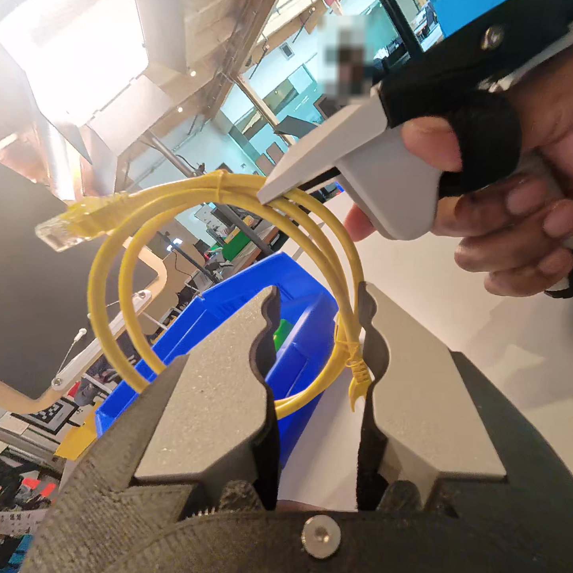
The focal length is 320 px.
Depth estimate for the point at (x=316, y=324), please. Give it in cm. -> 28.9 centimetres
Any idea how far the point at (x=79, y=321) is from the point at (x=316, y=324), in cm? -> 49.0 centimetres
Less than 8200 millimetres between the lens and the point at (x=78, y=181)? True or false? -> True
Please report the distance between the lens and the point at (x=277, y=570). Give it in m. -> 0.043 metres
